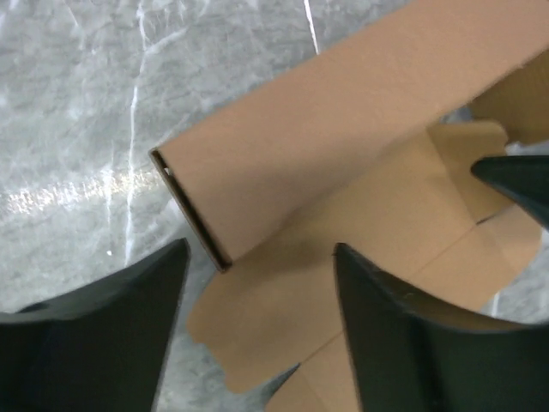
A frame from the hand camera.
Q: I want to know how far the spot at (392, 37) is from the camera. Use cm.
A: 13.3 cm
Q: Looking at this photo, what's the depth of the spot at (56, 155)? Use cm.
A: 18.9 cm
Q: depth from camera for the spot at (137, 77)
Use cm.
A: 19.9 cm
Q: At what distance from the camera does the spot at (493, 288) appear? Use cm.
A: 26.5 cm
Q: Is it more than 16 cm from the camera to the spot at (453, 285)?
A: yes
Q: If I'm looking through this camera, how far away is the spot at (184, 293)? Use cm.
A: 20.7 cm
Q: Can you estimate how far the spot at (131, 217) is from the spot at (184, 293)? Use cm.
A: 5.7 cm
